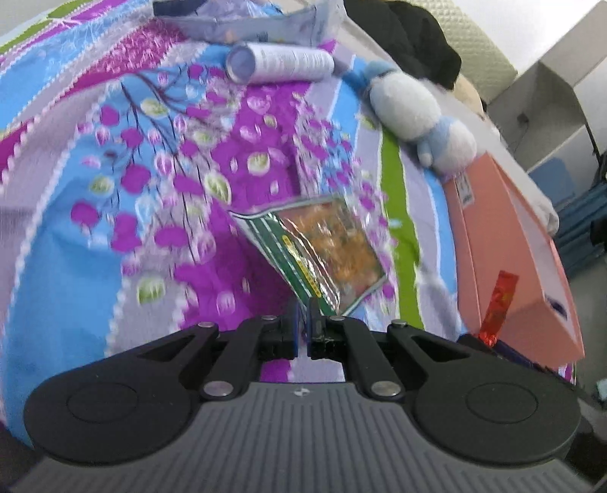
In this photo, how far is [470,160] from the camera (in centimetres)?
43.7

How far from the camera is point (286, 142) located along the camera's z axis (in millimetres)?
273

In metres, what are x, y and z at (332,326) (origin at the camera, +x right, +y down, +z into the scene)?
(0.012, 0.035, 0.109)

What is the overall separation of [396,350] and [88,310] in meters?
0.16

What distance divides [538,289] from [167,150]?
384 mm

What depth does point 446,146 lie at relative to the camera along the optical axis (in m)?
0.43

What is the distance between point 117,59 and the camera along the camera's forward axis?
216 mm

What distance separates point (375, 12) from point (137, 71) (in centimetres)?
67.1

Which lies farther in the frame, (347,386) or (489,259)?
(489,259)

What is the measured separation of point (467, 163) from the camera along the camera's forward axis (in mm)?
440

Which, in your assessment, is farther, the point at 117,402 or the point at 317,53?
the point at 317,53

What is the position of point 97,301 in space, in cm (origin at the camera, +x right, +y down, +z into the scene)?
(-11.9, 3.7, 13.0)

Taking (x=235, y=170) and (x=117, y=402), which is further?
(x=235, y=170)

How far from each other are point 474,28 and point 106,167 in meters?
2.17

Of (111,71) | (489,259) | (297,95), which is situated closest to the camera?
(111,71)

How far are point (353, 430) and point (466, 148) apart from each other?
51.8cm

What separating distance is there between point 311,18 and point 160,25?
0.22 m

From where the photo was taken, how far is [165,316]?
5.94 inches

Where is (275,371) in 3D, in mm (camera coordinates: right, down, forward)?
(-18, 88, 172)

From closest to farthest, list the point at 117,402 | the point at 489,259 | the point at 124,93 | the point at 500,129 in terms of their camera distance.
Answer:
the point at 117,402
the point at 124,93
the point at 489,259
the point at 500,129

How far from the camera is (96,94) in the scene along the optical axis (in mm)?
152

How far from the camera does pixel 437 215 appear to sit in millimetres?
405

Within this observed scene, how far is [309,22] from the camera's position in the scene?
0.32 m
